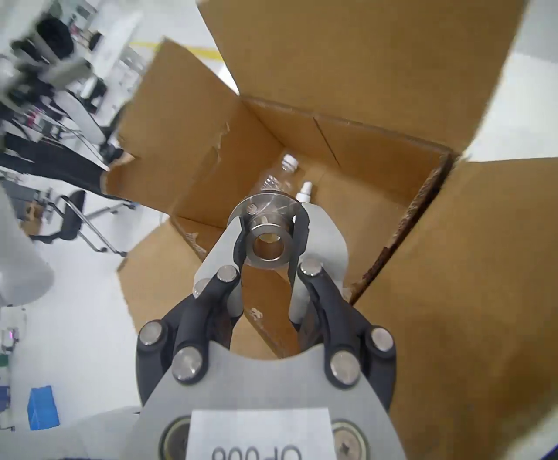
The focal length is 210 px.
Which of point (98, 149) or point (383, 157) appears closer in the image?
point (383, 157)

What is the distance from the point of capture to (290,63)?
0.675ft

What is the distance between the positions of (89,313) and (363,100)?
2.879 metres

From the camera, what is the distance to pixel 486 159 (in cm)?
25.7

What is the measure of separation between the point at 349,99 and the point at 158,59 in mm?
240

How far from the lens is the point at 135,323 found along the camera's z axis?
0.912 ft

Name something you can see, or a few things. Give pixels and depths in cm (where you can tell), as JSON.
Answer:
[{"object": "bottle", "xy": [280, 173], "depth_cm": 41.2}, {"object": "metal flanged ring", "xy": [266, 245]}]

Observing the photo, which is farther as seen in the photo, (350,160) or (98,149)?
(98,149)

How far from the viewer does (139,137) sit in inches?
10.95

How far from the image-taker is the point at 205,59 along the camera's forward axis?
1944 mm

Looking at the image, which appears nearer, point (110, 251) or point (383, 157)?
point (383, 157)

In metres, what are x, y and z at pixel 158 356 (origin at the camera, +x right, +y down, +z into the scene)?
(-0.034, 0.041, 0.063)

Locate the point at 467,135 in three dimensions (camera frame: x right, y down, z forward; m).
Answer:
(0.145, -0.065, 0.138)

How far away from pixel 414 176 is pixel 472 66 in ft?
0.432

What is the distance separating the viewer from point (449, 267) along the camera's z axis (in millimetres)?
118

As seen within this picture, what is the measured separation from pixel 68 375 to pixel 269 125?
10.214 feet

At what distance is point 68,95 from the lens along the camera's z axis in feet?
5.061

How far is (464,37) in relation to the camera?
0.325 ft
